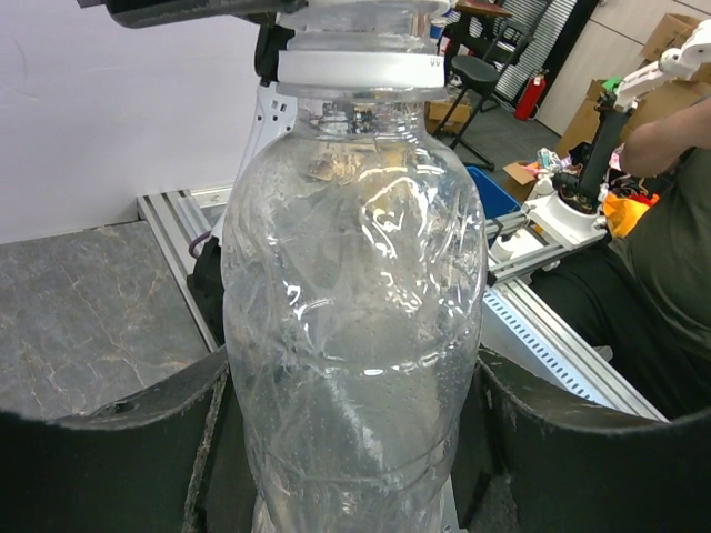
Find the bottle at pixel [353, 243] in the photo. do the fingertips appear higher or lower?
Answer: The fingertips are lower in the photo.
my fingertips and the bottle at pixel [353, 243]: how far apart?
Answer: It measures 8.2 centimetres.
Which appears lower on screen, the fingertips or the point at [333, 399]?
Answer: The point at [333, 399] is lower in the image.
